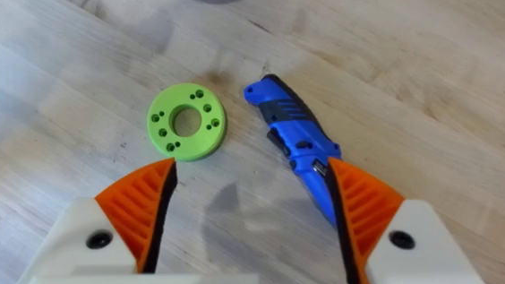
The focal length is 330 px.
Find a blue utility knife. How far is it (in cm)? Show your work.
Pixel: (296, 139)
Edges: (287, 159), (324, 133)
Size in the image = sqrt((324 - 287)**2 + (159 - 133)**2) = 45 px
Actual size ~ 4.6 cm
Distance from the camera = focal length * actual size / size in the image = 330 * 4.6 / 45 = 33.7 cm
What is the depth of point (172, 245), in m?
0.366
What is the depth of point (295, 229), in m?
0.361
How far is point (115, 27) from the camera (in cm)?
41.1
